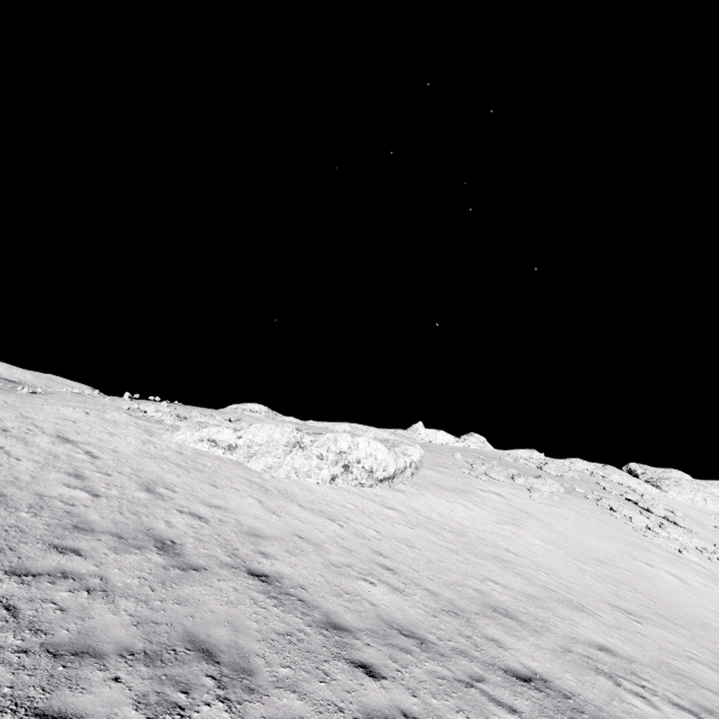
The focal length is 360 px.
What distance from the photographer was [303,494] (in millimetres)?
15414

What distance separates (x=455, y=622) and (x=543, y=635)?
9.21 ft

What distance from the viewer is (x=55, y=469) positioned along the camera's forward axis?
432 inches

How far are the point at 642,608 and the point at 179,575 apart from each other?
54.7ft

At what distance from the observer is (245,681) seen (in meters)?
4.78

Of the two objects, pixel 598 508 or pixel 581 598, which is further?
pixel 598 508

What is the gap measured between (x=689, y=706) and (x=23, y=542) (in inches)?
574

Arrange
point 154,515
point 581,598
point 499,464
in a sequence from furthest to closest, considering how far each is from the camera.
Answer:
point 499,464, point 581,598, point 154,515

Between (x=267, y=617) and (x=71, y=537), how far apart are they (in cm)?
435

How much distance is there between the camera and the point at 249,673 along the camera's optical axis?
4.95 metres

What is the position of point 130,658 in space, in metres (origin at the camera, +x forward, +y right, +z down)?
(4.57, -2.90, 3.80)

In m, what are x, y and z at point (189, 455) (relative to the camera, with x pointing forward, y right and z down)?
(16.52, -7.82, 4.41)

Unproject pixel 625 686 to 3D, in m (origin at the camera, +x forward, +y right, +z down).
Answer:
(8.16, 6.03, 7.44)

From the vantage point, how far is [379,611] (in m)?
8.02

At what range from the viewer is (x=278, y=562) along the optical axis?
8.95 meters

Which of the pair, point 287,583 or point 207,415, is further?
point 207,415

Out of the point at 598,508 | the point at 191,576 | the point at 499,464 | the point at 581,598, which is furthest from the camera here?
the point at 499,464

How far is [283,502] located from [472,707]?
9264 mm

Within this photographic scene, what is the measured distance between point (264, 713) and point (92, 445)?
13.8 metres

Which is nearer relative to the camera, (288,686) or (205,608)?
(288,686)

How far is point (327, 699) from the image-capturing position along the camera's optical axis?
194 inches

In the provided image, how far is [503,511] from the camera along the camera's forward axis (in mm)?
20703

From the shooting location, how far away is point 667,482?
6347cm
